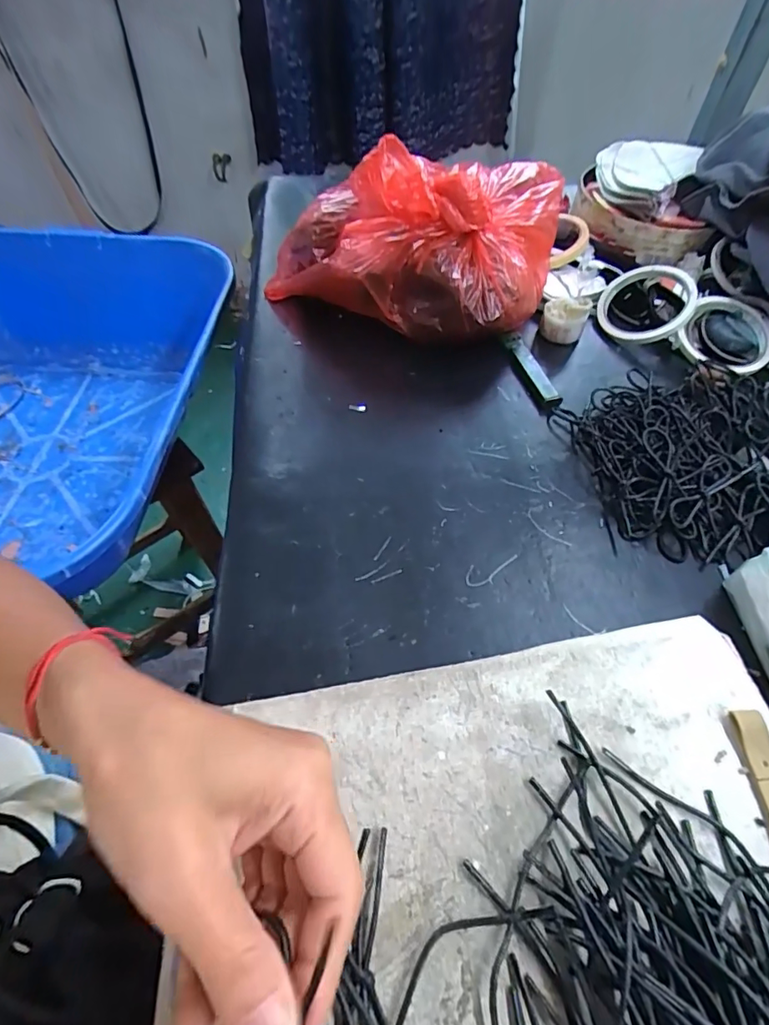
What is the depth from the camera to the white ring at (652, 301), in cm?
51.5
